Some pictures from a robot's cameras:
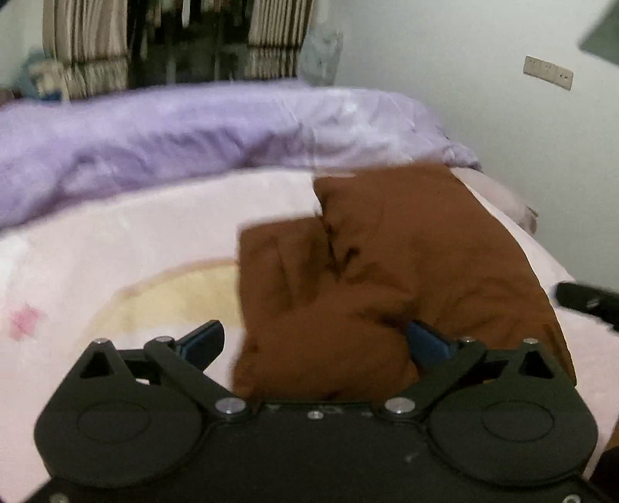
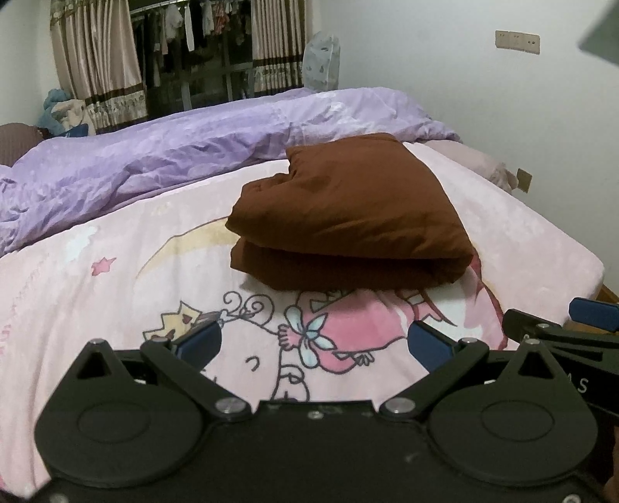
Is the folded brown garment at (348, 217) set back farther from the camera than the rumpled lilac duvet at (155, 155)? nope
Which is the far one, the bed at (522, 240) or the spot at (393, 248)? the bed at (522, 240)
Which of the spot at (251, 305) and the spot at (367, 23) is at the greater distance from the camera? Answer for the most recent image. the spot at (367, 23)
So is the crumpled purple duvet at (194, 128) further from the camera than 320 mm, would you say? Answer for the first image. yep
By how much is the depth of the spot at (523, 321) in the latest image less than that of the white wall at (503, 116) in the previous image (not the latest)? 906 mm
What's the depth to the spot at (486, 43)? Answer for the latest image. 946 mm
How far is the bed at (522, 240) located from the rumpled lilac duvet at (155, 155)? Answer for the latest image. 818 mm
